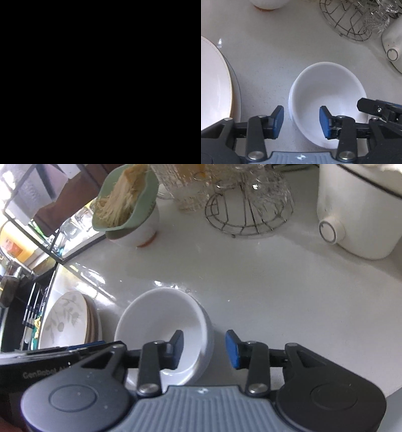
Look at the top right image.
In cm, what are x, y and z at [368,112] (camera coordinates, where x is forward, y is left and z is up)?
(17.4, -8.2, -3.8)

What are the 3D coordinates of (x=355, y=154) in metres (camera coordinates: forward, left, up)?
(0.062, -0.024, -0.033)

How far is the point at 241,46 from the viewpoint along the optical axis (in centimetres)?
25.2

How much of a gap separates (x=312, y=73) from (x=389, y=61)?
314 mm

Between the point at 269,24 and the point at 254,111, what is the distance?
171mm

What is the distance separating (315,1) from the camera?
36.8cm

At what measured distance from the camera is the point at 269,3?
0.249m

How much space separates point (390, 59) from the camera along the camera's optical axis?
14.44 inches

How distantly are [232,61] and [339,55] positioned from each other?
21.6 centimetres

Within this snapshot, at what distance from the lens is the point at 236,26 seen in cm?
26.2

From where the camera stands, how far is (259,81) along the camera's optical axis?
242 mm

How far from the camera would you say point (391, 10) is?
26.3 centimetres

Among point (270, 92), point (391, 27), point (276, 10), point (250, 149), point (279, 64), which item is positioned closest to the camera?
point (250, 149)

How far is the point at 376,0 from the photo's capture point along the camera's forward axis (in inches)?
10.42

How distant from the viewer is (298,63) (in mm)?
281

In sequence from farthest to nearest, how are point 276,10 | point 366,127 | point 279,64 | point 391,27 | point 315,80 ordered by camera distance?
1. point 391,27
2. point 276,10
3. point 279,64
4. point 315,80
5. point 366,127

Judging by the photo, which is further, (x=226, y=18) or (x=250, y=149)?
(x=226, y=18)

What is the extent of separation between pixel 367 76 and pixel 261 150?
32.1 centimetres

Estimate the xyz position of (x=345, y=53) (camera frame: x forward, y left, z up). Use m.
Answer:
(0.335, -0.098, 0.062)

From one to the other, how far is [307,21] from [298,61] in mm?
112

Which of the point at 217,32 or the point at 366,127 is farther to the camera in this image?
the point at 217,32

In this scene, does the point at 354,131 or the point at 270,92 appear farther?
the point at 270,92

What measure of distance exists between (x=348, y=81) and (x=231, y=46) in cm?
19.9
